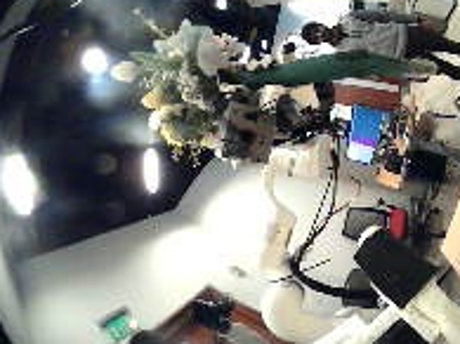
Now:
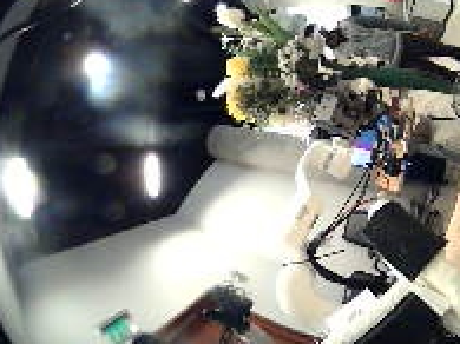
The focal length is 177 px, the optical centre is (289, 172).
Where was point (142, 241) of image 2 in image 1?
[142, 238]
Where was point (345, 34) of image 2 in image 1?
[345, 29]
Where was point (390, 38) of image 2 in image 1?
[392, 32]
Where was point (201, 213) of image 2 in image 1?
[201, 209]
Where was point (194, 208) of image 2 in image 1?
[194, 204]
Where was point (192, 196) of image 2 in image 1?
[191, 193]
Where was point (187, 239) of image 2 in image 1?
[187, 235]
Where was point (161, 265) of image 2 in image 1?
[161, 262]
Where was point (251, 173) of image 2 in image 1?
[250, 169]
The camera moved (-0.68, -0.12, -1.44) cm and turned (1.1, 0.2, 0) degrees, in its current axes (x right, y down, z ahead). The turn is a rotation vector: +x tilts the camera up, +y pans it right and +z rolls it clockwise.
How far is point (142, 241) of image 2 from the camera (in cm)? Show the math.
Match in image 1: (142, 238)
Lens distortion: too large to triangulate
Depth: about 188.5 cm
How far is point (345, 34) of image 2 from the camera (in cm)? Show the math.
Match in image 1: (345, 29)
Lens distortion: too large to triangulate
Depth: about 115.6 cm
